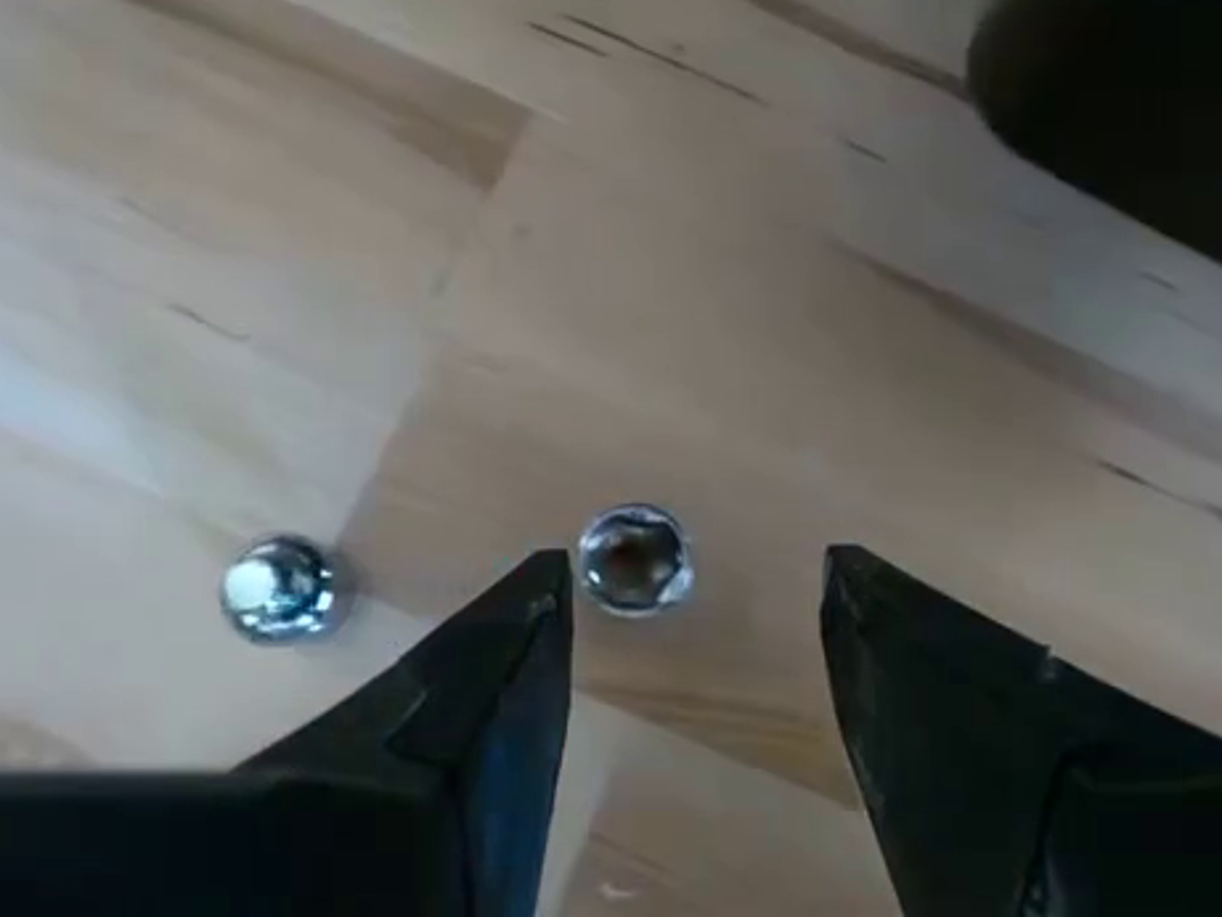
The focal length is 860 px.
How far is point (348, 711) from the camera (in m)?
0.064
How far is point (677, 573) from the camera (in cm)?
13.6
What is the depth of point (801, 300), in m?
0.149
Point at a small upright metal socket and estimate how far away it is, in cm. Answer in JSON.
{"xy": [632, 557], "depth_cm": 13.5}
